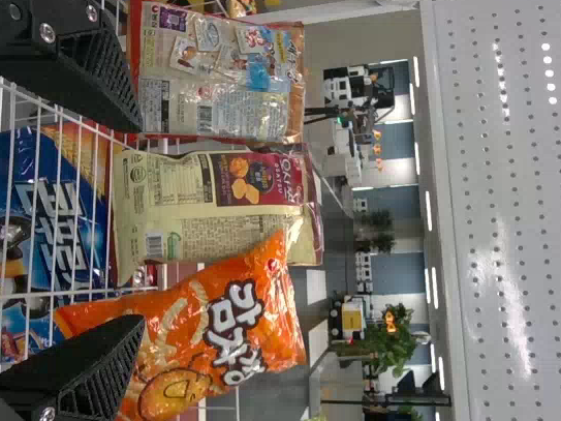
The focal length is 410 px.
Input: Is the point at column 31, row 316 less than 100 centimeters away from where the picture was taken? Answer yes or no.
Output: Yes
Input: How far does the camera sit from the point at column 540, row 122? Give it in centimetres.
Output: ~43.5 centimeters
Input: how far away is the point at column 262, row 192 from the camera in this shot
Give it in centimetres.
Output: ~46.7 centimeters
Input: I'd like the distance from the camera to the point at column 38, row 309. Give it in centimetres.
Output: ~44.0 centimeters
Input: Estimate the real-world distance between the point at column 31, row 316 and the point at column 540, row 122. Give it in centimetres.
Output: ~58.9 centimeters
Input: Measure the point at column 262, row 192 to the point at column 118, row 149, straight line. Give it in centimetres.
Output: ~16.5 centimeters
Input: How far is the point at column 219, row 178 located from the point at column 503, row 172? Give it in centimetres.
Output: ~31.2 centimeters
